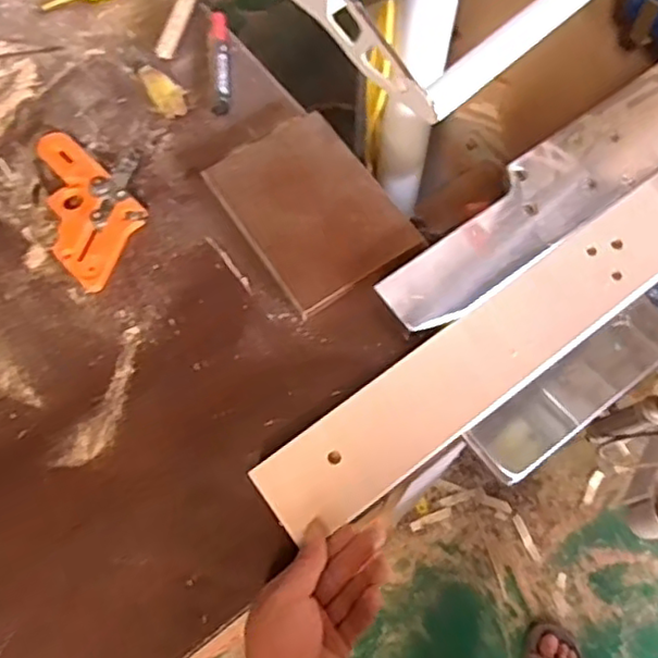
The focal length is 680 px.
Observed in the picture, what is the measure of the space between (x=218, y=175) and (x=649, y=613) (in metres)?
1.202

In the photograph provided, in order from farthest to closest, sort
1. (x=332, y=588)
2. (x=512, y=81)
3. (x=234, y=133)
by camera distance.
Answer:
(x=512, y=81), (x=234, y=133), (x=332, y=588)

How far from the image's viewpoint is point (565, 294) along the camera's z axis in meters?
0.612

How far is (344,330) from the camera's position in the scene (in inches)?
24.88

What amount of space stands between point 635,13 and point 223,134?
2.215ft

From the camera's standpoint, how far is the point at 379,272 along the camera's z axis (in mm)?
646

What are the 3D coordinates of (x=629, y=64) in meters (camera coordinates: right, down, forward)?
(0.525, -0.463, 1.160)

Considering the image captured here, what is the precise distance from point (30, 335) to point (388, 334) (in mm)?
334

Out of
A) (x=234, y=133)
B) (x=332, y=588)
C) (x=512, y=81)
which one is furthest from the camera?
(x=512, y=81)

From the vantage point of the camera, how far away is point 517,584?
1.346 metres

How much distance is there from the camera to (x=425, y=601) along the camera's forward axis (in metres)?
1.339

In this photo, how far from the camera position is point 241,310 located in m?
0.642

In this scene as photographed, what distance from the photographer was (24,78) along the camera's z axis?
746 mm

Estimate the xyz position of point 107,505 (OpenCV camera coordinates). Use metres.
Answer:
(-0.187, 0.148, 0.577)

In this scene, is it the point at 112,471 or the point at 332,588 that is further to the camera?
the point at 112,471

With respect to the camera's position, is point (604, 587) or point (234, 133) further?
point (604, 587)

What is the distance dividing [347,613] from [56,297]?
0.389m

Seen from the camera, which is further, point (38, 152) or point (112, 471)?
point (38, 152)

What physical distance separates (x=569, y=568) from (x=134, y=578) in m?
1.052

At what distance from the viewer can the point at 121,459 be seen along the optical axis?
1.937 feet

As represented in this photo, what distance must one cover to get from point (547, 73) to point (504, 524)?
0.866 metres

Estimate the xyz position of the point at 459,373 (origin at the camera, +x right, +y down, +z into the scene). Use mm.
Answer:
(112, 38, 582)

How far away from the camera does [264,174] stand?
0.684 m
